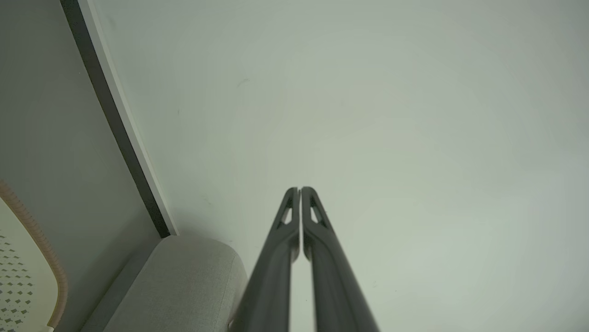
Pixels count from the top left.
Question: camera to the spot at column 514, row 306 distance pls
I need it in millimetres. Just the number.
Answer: 1052

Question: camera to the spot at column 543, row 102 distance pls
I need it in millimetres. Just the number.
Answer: 530

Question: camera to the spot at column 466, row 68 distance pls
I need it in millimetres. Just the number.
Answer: 501

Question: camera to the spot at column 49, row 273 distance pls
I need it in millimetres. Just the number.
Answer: 323

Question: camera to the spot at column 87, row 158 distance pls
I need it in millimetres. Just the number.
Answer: 517

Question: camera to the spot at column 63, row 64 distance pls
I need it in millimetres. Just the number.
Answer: 448

